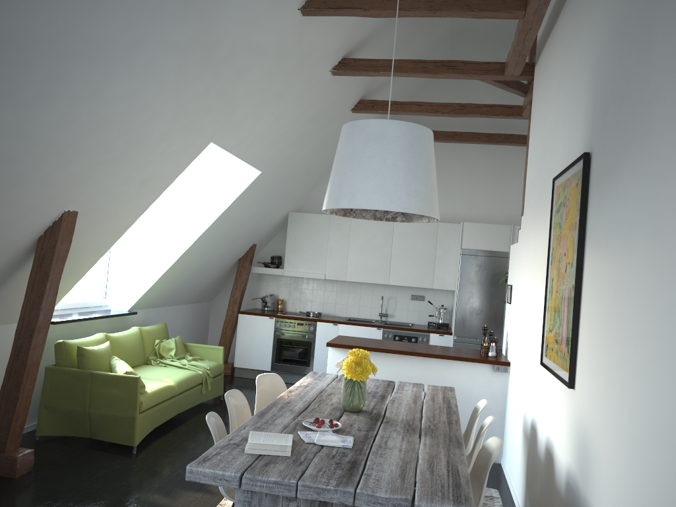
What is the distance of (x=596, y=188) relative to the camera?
110 inches

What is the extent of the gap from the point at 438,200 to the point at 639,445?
1747 mm

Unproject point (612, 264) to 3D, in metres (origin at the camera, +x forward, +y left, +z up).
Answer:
(2.43, -1.14, -0.05)

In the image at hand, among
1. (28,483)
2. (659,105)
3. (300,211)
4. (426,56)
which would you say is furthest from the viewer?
(300,211)

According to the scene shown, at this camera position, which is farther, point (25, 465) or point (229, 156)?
point (229, 156)

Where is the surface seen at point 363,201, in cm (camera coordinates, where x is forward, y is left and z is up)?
(314, -14, 28)

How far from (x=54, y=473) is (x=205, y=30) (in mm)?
3228

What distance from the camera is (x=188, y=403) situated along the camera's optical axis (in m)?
5.89

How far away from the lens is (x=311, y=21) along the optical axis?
4.60 meters

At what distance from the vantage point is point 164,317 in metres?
7.41

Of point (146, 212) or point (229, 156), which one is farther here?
point (146, 212)

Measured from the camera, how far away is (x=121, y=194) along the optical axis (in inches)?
175

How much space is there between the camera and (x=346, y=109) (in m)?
6.80

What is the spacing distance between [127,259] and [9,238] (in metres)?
2.73

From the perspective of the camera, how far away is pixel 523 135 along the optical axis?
7.85 m

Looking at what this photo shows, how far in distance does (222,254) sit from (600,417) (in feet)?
18.8

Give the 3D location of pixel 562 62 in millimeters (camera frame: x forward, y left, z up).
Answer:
(3923, -1502, 1281)

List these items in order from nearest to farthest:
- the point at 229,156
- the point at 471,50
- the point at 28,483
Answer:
the point at 28,483, the point at 229,156, the point at 471,50

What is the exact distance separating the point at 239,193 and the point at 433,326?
3.40 metres

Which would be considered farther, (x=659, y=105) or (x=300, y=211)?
(x=300, y=211)

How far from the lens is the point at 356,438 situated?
2934 millimetres

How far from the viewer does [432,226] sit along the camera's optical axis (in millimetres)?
7982

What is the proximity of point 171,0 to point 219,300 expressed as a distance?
6123 mm
